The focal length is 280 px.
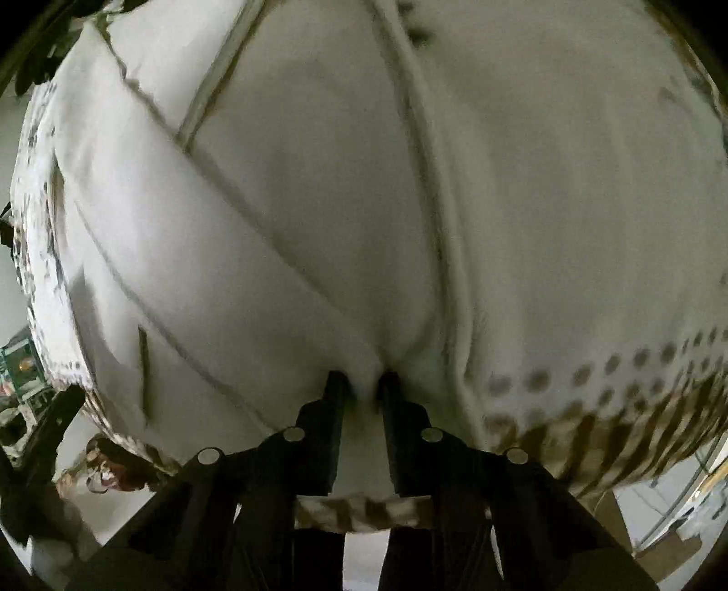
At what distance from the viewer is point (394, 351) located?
0.354 ft

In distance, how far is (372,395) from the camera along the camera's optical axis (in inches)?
4.36

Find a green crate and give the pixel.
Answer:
(20, 363)

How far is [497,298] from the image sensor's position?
9.7 cm

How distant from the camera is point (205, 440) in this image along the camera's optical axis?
0.417 feet

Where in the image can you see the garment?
(364, 203)

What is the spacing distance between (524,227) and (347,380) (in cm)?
9.0

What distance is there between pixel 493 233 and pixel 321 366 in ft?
0.27

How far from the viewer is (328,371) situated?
0.11 metres

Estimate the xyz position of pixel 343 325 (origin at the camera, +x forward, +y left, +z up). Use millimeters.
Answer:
(106, 7, -5)

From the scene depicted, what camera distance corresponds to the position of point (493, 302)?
0.319 ft

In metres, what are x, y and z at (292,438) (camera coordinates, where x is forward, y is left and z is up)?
(0.071, 0.019, -0.035)

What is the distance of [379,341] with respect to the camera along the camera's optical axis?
10.7 cm

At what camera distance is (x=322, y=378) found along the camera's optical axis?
0.366 ft
